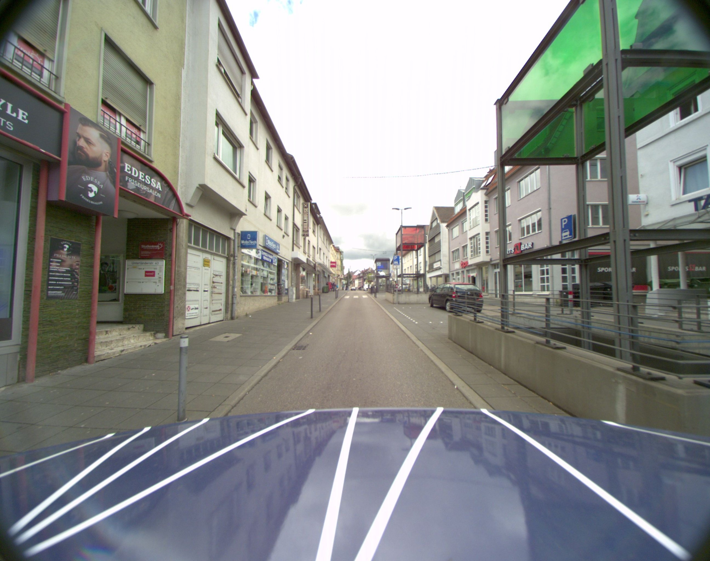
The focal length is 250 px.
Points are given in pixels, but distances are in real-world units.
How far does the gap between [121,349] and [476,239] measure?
2631 centimetres

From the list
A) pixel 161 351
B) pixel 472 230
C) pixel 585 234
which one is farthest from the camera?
pixel 472 230

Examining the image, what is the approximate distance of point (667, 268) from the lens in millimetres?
15650

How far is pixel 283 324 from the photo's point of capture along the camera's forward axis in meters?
9.72

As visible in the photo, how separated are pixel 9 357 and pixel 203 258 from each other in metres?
4.84

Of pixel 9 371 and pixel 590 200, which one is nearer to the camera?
pixel 9 371

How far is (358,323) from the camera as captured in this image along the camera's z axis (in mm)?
9806

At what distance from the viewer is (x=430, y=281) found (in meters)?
43.4

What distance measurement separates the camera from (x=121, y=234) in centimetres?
635

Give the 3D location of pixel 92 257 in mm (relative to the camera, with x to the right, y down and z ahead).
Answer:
(-4546, -438, 4299)

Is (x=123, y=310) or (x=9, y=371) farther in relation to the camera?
(x=123, y=310)

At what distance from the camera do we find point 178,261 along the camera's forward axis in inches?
258

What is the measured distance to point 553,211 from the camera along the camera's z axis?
15.8 meters

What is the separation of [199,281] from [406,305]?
11770mm

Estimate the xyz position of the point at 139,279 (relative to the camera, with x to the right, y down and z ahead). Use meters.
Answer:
(-5.24, -0.09, 6.02)

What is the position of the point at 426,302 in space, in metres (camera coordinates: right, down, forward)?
(4.75, 1.31, 16.75)

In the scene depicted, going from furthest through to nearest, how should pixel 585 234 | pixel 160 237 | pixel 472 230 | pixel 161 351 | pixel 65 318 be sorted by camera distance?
pixel 472 230
pixel 585 234
pixel 160 237
pixel 161 351
pixel 65 318

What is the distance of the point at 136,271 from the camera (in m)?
6.02

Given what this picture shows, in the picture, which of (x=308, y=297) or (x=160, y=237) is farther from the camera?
(x=308, y=297)

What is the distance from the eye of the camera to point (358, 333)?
800 cm

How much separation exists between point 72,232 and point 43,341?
5.73 ft

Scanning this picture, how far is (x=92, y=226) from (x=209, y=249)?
4.44 meters

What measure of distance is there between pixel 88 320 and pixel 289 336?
4.42 meters
